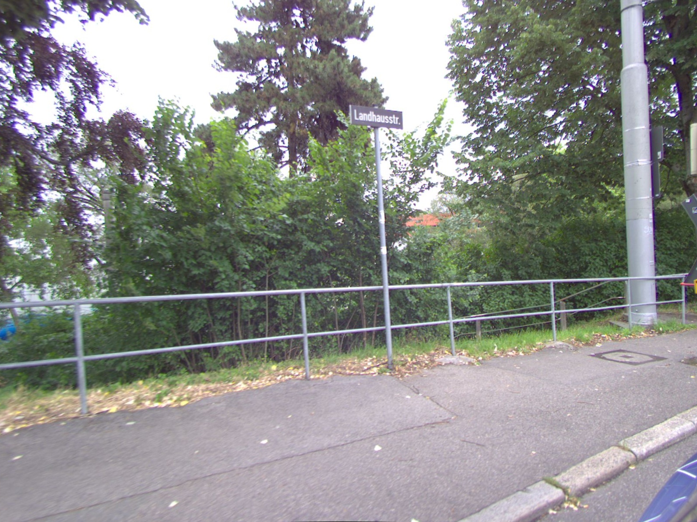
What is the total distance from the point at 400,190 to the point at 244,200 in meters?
2.42

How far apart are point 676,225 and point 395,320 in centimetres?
919

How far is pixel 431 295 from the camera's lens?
6492 mm

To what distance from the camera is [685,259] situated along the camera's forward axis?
1122 centimetres

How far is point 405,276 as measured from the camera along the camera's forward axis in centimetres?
611

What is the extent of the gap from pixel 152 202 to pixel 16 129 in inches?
164

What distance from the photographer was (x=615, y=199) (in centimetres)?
1329

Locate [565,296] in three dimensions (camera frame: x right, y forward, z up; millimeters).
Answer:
(5783, 11628, -907)

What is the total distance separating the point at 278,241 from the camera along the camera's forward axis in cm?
643

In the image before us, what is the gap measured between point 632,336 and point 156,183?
7.97 metres

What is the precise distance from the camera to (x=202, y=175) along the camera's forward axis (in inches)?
219

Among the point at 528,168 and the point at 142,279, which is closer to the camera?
the point at 142,279

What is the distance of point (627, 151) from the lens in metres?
7.96

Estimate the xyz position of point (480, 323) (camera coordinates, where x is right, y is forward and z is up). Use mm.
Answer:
(3348, 11071, -1541)

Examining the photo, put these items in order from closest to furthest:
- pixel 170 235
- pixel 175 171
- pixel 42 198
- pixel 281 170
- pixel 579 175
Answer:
pixel 170 235, pixel 175 171, pixel 281 170, pixel 42 198, pixel 579 175

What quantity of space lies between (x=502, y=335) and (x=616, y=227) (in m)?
4.32

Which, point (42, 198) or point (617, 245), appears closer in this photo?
point (42, 198)

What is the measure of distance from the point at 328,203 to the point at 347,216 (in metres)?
0.57

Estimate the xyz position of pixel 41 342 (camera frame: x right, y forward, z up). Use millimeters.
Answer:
(-4993, 6984, -1282)

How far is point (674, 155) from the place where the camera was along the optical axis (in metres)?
10.7

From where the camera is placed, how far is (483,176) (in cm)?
1129

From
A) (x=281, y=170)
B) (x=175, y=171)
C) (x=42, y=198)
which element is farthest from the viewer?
(x=42, y=198)
